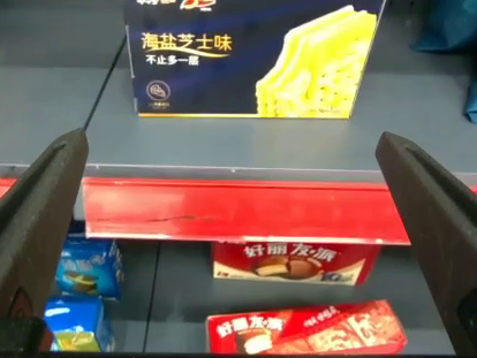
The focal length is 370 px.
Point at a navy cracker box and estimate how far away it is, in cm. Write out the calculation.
Location: (251, 27)
Edge pixels: (127, 35), (373, 38)
Span in the image = √((373 − 127)² + (38 − 35)²) = 246 px
Real span ≈ 16.6 cm
Depth = focal length × real span / span in the image = 370 × 16.6 / 246 = 25.0 cm
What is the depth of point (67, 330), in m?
0.467
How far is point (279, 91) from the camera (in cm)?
27.6
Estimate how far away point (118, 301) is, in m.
0.626
